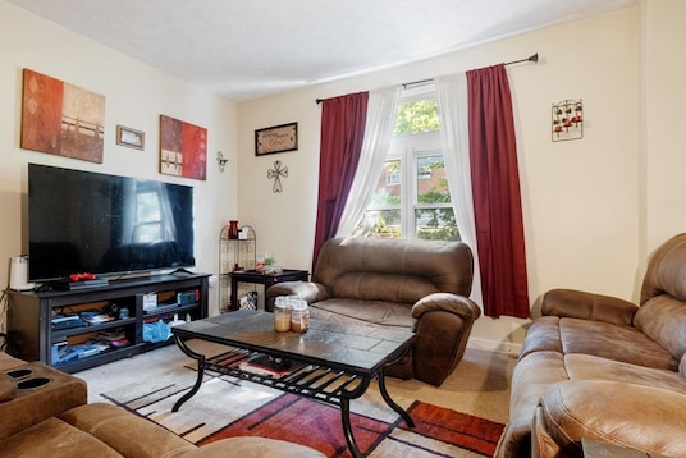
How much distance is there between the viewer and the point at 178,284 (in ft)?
10.00

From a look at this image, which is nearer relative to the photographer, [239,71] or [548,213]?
[548,213]

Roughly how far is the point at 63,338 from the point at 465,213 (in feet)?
10.5

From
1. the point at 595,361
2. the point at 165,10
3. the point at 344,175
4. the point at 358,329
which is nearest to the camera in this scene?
the point at 595,361

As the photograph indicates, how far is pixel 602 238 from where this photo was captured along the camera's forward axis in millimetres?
2822

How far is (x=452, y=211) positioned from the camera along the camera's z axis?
11.1 feet

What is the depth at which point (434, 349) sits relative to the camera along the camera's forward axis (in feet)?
7.36

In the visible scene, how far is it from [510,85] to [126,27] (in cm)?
312

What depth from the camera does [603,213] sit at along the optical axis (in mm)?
2825

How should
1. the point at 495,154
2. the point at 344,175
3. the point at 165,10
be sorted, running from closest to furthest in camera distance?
the point at 165,10 → the point at 495,154 → the point at 344,175

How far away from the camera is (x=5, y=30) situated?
94.7 inches

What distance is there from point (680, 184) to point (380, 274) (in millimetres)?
2099

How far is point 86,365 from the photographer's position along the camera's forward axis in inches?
93.5

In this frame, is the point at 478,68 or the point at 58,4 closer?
the point at 58,4

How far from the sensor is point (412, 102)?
3.58 metres

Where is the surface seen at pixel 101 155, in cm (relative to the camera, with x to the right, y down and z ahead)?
(-206, -62, 293)

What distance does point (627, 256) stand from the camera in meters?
2.74

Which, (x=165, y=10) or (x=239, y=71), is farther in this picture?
(x=239, y=71)

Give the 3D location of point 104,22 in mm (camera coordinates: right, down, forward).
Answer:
(-1843, -1585, 2697)

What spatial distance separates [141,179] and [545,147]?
3.37m

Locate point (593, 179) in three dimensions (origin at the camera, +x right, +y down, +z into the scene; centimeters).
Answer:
(188, -36, 286)

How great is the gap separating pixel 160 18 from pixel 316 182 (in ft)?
6.46

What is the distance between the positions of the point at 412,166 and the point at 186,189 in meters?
2.23
